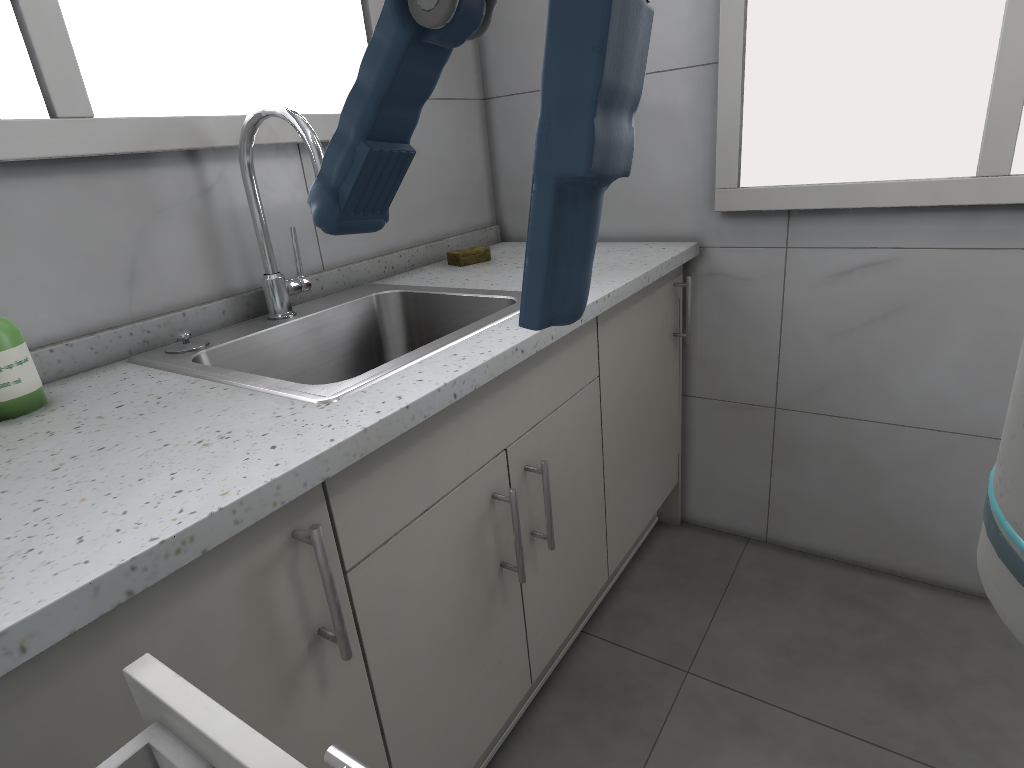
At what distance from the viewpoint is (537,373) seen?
0.995 meters

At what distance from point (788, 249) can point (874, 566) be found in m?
0.831

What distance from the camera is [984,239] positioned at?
1.184 meters

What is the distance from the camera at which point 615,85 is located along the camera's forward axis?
0.607ft

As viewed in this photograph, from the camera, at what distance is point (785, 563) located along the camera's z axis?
159.1 centimetres

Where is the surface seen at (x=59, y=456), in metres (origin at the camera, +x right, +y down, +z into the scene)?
(-0.478, 0.077, 0.642)

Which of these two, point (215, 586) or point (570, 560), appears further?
point (570, 560)

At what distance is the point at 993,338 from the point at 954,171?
0.347 m

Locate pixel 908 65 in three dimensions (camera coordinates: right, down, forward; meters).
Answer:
(0.747, -0.600, 1.145)

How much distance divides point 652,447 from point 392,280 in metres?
0.746

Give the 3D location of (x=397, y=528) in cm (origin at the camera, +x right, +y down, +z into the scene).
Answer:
(-14.3, 18.0, 75.7)

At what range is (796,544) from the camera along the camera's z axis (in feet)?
5.340

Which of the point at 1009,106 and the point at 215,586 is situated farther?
the point at 1009,106

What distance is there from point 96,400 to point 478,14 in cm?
80.8

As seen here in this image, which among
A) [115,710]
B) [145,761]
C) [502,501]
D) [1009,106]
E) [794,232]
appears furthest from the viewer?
[794,232]

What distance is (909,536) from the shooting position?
4.788ft

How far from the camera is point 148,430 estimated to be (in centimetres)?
68.6

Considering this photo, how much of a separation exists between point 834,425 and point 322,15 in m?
1.444

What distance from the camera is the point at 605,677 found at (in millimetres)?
1308

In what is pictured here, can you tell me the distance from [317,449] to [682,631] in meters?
1.122

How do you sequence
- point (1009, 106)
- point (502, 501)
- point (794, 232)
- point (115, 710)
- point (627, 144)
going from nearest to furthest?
point (627, 144)
point (115, 710)
point (502, 501)
point (1009, 106)
point (794, 232)

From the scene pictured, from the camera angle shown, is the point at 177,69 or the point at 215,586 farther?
the point at 177,69

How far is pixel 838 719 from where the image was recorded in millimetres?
1167
